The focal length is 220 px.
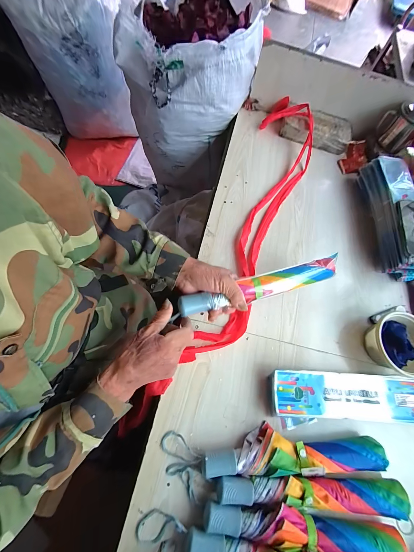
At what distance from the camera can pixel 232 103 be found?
705mm

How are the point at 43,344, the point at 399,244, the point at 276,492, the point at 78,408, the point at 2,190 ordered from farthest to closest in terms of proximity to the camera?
the point at 399,244, the point at 276,492, the point at 78,408, the point at 43,344, the point at 2,190

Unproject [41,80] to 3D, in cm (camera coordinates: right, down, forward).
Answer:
(-92.8, -109.2, 135.1)

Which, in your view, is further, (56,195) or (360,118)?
(360,118)

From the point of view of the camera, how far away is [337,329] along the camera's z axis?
512 millimetres

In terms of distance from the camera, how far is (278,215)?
1.989ft

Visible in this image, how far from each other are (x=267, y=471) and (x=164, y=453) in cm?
18.2

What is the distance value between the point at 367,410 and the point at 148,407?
1.458 ft

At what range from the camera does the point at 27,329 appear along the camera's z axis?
0.739 feet

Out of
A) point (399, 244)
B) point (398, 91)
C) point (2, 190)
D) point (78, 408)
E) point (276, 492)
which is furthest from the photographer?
point (398, 91)

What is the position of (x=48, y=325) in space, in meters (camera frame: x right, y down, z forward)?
(-0.175, 0.056, 0.252)

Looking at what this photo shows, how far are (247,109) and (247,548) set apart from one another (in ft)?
3.516

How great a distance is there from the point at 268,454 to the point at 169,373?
227 mm

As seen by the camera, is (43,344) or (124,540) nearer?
(43,344)

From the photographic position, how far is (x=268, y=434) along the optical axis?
1.294 ft

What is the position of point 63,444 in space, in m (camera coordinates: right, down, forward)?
(-0.199, 0.237, 0.307)

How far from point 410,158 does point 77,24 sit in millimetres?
1520

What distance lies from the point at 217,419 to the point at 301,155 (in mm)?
753

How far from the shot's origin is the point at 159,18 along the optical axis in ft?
2.510

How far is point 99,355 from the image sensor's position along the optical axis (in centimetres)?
39.2

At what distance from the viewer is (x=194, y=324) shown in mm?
484

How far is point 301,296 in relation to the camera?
53.0 cm
